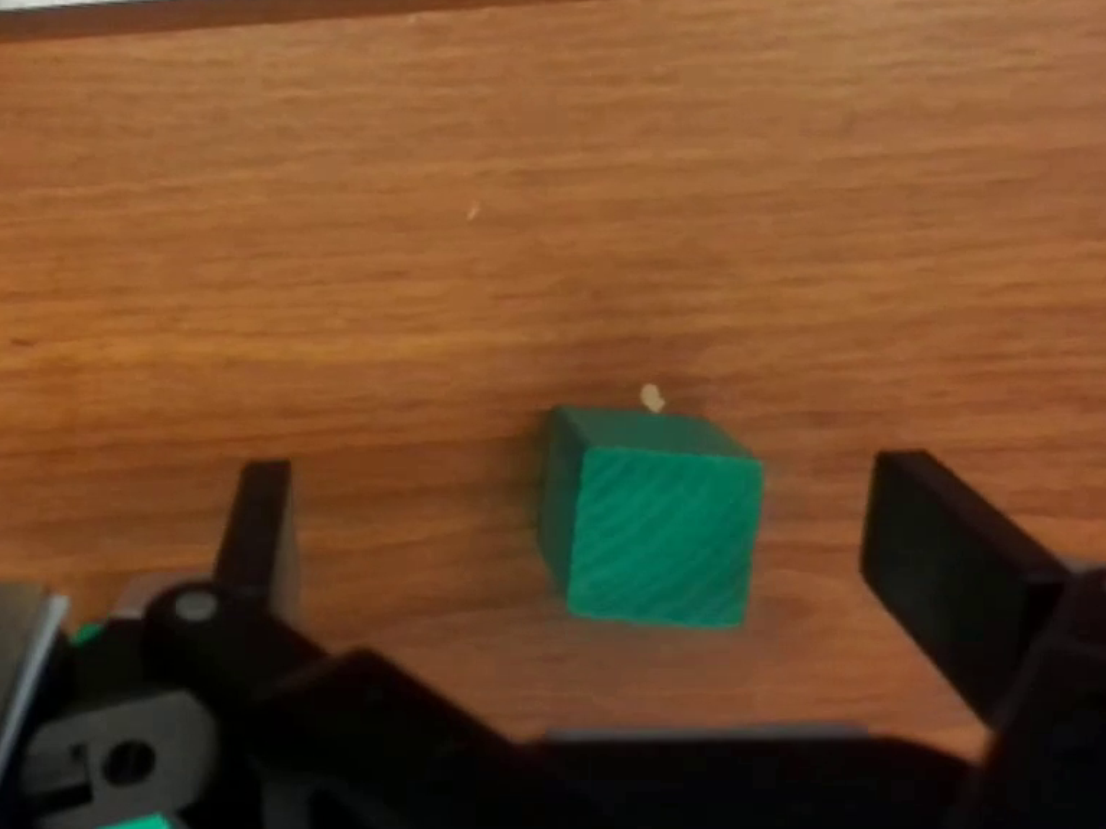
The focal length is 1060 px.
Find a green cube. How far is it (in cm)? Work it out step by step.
Pixel: (653, 482)
Edges: (638, 622), (660, 414)
Size in pixels = √((660 - 638)² + (622 - 414)²) = 209 px
Actual size ≈ 3.7 cm
Distance from the camera = focal length × actual size / size in pixels = 1060 × 3.7 / 209 = 18.8 cm
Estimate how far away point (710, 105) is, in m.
0.192
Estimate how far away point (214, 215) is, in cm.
19.6
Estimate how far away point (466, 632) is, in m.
0.211
